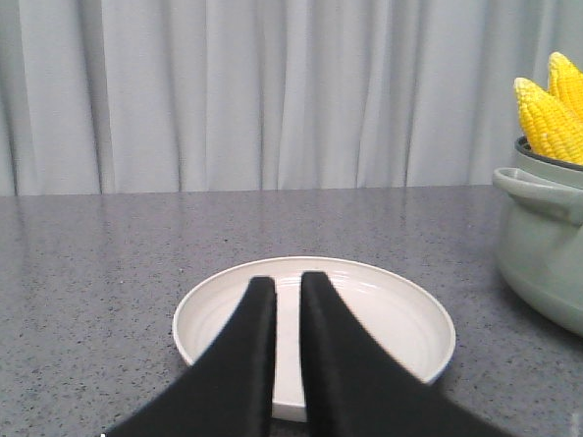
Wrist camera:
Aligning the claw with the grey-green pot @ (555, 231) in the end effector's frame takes 0.200 meters right and 0.093 meters down.
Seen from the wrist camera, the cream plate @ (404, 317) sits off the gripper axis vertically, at 0.166 meters down.
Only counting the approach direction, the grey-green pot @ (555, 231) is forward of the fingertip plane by 0.217 meters.
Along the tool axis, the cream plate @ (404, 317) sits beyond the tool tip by 0.215 meters.
